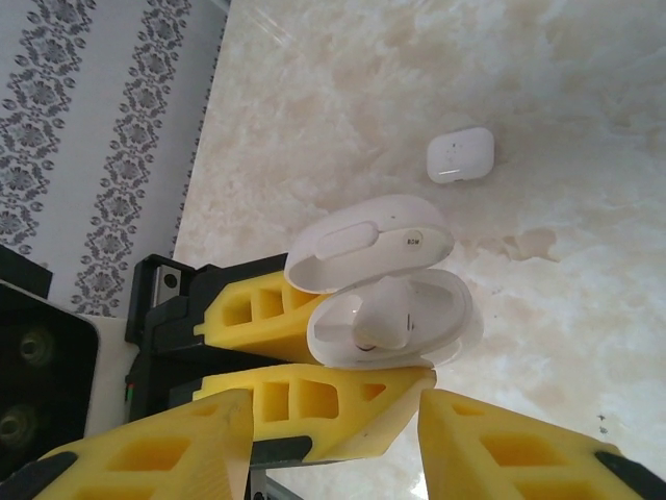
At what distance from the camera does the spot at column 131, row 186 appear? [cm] Its depth is about 65.0 cm.
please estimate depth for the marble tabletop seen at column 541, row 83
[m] Depth: 0.342 m.
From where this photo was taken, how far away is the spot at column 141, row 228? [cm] About 66.7 cm.
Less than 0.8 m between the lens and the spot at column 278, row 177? yes
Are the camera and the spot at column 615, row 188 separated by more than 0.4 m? no
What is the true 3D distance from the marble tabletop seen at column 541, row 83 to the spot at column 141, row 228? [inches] roughly 23.5 in
